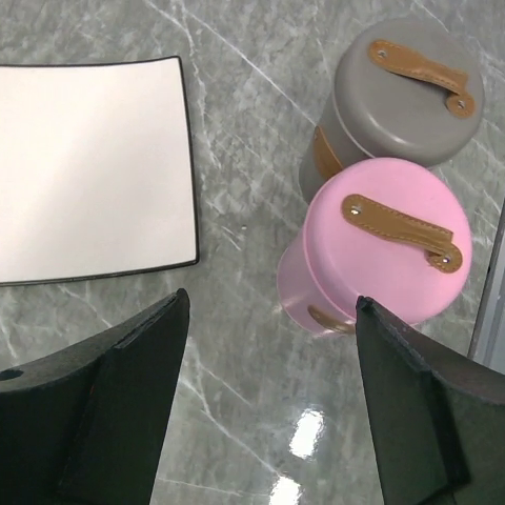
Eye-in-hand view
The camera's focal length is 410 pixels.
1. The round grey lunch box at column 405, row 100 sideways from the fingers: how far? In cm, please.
Right by 8.2 centimetres.
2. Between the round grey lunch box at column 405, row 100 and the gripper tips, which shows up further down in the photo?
The gripper tips.
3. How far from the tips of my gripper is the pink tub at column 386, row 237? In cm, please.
Roughly 11.5 centimetres.
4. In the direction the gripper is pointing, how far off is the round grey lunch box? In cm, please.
Roughly 17.3 centimetres.
